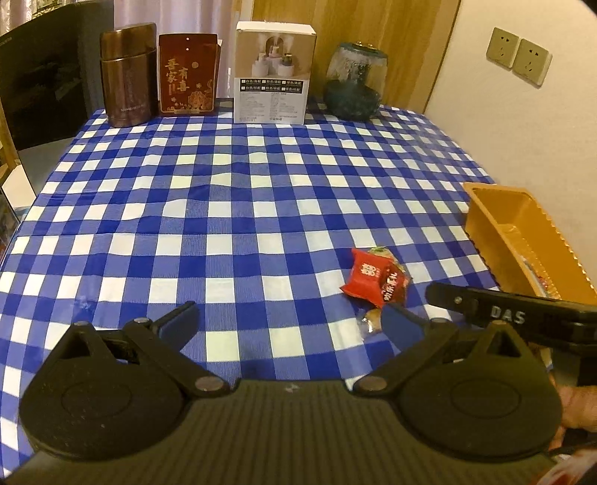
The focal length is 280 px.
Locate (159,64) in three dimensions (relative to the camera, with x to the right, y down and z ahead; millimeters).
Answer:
(-231, -304, 385)

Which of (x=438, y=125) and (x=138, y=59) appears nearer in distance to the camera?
(x=138, y=59)

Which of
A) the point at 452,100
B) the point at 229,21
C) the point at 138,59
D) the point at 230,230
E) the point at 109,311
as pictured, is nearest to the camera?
the point at 109,311

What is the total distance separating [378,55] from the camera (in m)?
0.441

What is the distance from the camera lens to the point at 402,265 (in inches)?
11.88

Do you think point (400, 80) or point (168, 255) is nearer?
point (168, 255)

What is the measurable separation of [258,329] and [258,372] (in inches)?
1.57

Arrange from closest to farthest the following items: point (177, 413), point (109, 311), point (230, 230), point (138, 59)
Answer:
point (177, 413), point (109, 311), point (230, 230), point (138, 59)

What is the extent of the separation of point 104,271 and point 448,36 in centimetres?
87.0

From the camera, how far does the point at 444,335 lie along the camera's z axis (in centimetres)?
7.8

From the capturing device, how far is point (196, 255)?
0.904 feet

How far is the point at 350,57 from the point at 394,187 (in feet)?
0.899

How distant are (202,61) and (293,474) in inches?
20.90

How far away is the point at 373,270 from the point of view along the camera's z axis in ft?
0.857

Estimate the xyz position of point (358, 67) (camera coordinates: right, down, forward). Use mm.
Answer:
(132, -325, 454)

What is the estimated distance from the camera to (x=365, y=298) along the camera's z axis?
0.813ft

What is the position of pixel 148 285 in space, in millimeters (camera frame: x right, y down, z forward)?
(-137, 48, 241)

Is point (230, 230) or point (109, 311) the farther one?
point (230, 230)

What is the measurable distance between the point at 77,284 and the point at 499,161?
2.484 feet

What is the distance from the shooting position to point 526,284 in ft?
0.768

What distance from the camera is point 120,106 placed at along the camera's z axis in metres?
0.401

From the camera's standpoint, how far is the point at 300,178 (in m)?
0.387

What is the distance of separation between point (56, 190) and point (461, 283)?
0.569 metres
